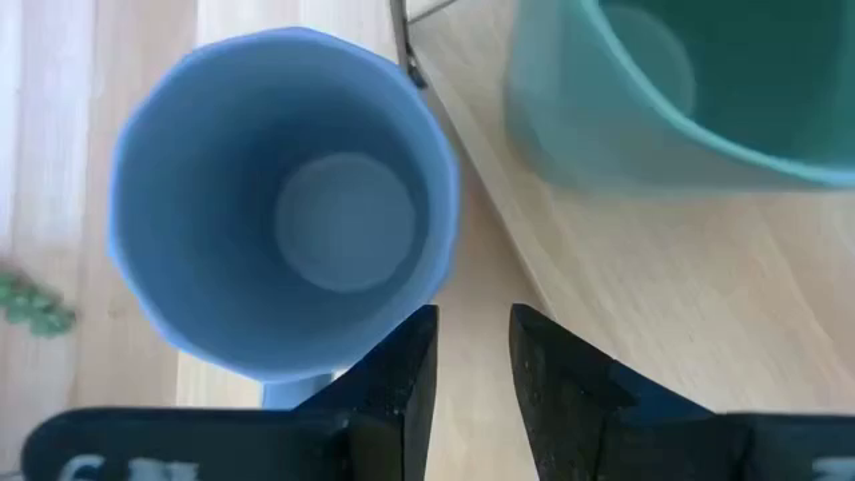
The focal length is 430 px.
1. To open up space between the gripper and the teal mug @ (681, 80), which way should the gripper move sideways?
Left.
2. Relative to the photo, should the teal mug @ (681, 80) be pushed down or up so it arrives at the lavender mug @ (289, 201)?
Down.
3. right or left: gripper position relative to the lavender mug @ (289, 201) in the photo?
Right.
